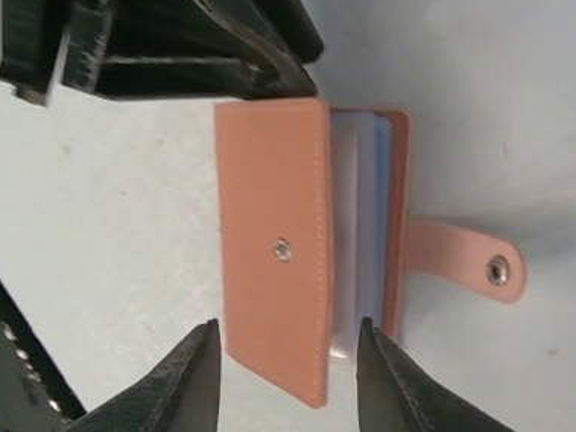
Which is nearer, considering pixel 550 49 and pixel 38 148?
pixel 550 49

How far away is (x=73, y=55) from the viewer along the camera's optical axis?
0.644ft

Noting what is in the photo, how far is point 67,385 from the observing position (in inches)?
13.70

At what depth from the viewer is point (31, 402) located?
14.10 inches

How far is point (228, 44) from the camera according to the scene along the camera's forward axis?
0.691ft

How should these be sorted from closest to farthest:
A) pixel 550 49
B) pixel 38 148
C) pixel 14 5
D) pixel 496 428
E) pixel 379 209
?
pixel 496 428
pixel 14 5
pixel 550 49
pixel 379 209
pixel 38 148

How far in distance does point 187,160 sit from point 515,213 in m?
0.14

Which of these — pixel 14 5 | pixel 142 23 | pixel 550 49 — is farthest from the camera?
pixel 550 49

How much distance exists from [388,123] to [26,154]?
18.8 centimetres

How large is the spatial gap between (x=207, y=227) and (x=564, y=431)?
169 millimetres

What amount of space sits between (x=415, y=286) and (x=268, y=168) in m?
0.08

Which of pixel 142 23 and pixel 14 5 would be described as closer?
pixel 14 5

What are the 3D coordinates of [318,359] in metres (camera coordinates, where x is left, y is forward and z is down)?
(-0.011, 0.227, 0.050)

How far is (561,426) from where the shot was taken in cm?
24.3

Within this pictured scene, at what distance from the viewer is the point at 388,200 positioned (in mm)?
250

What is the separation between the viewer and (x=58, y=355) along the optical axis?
13.63 inches

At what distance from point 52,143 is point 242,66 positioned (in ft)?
0.47

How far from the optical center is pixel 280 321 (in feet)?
0.80

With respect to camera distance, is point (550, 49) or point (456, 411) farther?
point (550, 49)

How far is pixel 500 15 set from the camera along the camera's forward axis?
0.23 meters

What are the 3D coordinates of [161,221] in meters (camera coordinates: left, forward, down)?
(0.058, 0.304, 0.003)

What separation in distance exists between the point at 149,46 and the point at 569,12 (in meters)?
0.14

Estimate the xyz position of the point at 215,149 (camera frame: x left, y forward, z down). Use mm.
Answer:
(29, 265, -26)
